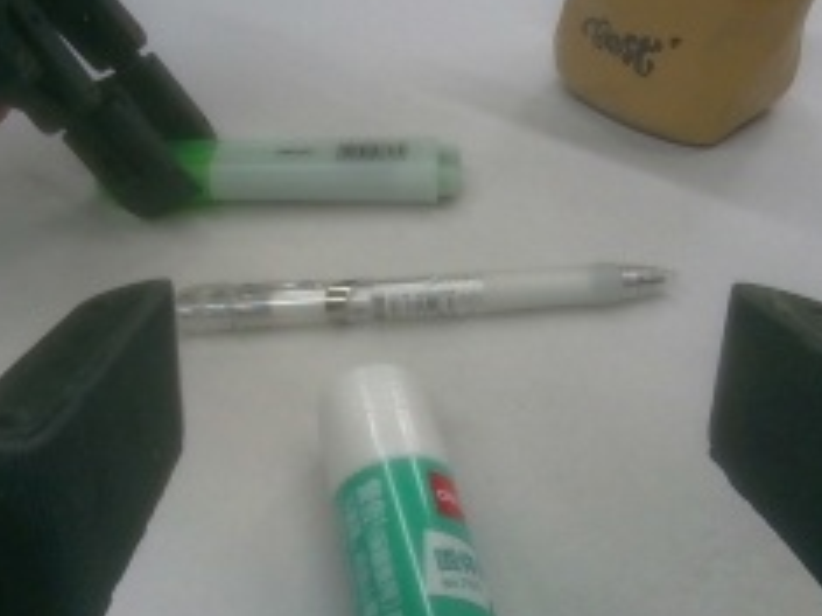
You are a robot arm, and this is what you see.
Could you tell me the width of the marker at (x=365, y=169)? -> 0.019 m
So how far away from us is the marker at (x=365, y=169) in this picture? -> 0.250 m
